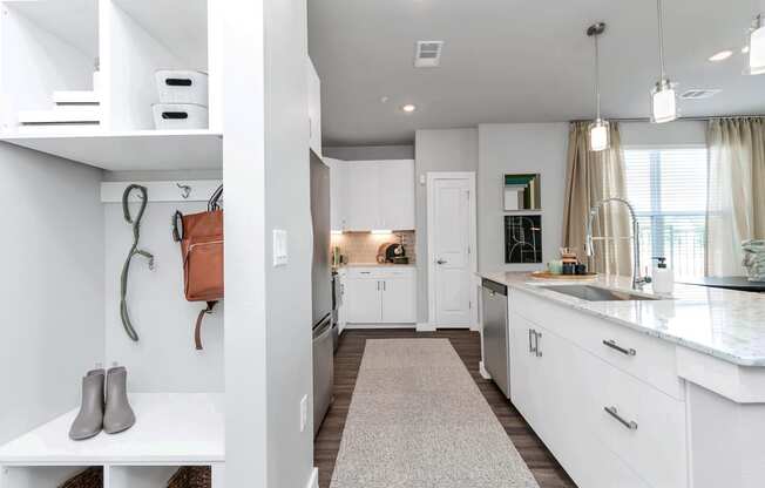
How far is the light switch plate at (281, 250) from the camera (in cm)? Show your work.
Endpoints: (280, 229), (280, 265)
True size ≈ 11.8 cm
Apparent size = 265 − 229 = 36 px
Focal length ≈ 360 px
Distance = focal length × true size / apparent size = 360 × 11.8 / 36 = 118.0 cm
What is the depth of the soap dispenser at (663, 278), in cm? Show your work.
Endpoints: (662, 256), (662, 295)
True size ≈ 18.1 cm
Apparent size = 295 − 256 = 39 px
Distance = focal length × true size / apparent size = 360 × 18.1 / 39 = 167.1 cm
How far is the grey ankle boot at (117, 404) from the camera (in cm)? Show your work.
Endpoints: (119, 365), (118, 433)
True size ≈ 21.5 cm
Apparent size = √((119 − 118)² + (433 − 365)²) = 68 px
Distance = focal length × true size / apparent size = 360 × 21.5 / 68 = 113.8 cm
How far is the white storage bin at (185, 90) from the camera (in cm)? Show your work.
Endpoints: (156, 87), (207, 88)
True size ≈ 15.3 cm
Apparent size = √((207 − 156)² + (88 − 87)²) = 51 px
Distance = focal length × true size / apparent size = 360 × 15.3 / 51 = 108.0 cm
